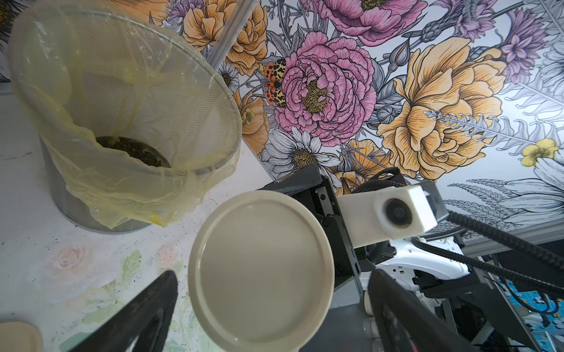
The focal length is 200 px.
Please identify whether the lid @ (259, 267) or the bin @ (235, 122) is farther from the gripper's fingertips.
bin
Is the lid @ (259, 267) farther from the camera than the bag @ (122, 195)? Answer farther if so, closer if not.
closer
To line up with the bag @ (122, 195), should the gripper slide right or left?
left
In the image, is the bin @ (235, 122) up or down from the bag @ (122, 195)?
up
